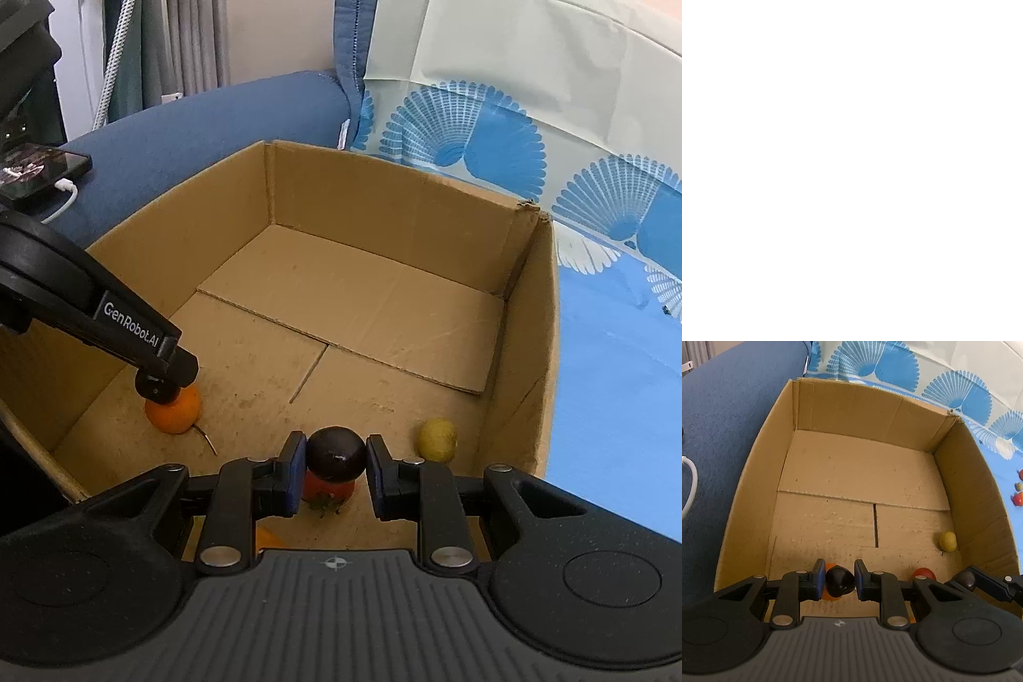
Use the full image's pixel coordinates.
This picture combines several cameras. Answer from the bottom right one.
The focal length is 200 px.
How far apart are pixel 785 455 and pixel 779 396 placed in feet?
0.323

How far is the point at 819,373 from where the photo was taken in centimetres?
43.7

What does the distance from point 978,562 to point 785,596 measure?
247 mm

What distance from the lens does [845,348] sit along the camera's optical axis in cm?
38.0

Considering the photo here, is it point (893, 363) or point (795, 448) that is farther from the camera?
point (893, 363)

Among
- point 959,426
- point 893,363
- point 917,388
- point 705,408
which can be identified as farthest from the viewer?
point 917,388

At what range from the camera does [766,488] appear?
0.195m

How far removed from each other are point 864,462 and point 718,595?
0.897ft

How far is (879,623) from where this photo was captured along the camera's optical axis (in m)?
0.058

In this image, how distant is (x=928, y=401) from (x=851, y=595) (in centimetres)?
57.7

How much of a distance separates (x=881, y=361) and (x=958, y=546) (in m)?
0.495

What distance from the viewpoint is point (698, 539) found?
0.126 m

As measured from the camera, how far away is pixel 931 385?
459 mm

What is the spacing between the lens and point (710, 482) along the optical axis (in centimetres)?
13.9

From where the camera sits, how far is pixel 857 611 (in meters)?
0.196

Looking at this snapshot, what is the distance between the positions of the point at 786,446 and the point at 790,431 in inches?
1.38

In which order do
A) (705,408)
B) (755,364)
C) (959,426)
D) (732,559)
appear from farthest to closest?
(959,426), (755,364), (705,408), (732,559)

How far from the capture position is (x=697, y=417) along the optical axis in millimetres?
133

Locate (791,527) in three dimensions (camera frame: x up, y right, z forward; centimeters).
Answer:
(-2.0, -7.4, 22.7)

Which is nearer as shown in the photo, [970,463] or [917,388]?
[970,463]

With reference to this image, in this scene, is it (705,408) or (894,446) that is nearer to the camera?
(705,408)

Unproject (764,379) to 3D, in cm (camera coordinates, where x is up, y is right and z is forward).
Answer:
(20.3, -13.0, 22.4)

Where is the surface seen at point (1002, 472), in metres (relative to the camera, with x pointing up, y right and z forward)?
(0.117, 0.441, 0.441)
